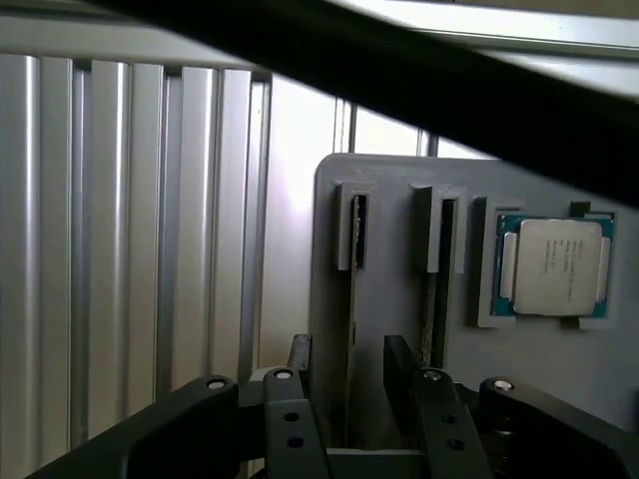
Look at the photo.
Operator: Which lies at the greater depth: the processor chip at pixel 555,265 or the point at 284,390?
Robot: The processor chip at pixel 555,265 is deeper.
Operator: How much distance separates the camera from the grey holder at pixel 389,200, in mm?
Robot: Depth: 181 millimeters.
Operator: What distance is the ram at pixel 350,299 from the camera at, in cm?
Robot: Maybe 17.4 centimeters.
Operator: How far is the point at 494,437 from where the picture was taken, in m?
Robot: About 0.097 meters from the camera.
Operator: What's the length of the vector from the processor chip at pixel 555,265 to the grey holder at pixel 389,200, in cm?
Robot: I'd say 7.8 centimeters.
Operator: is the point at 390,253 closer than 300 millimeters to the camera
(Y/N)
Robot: Y
